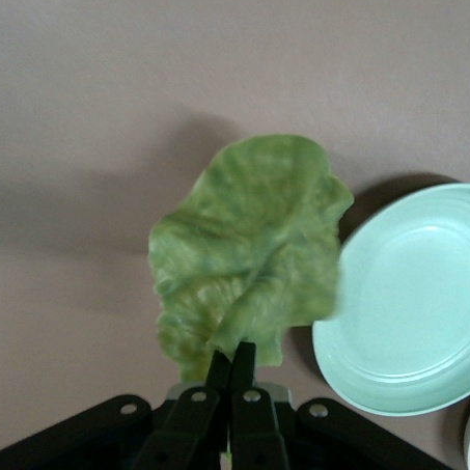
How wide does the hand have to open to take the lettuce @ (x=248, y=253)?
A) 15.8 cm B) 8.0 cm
B
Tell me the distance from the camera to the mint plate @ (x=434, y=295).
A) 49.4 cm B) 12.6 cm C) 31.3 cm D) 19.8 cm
C
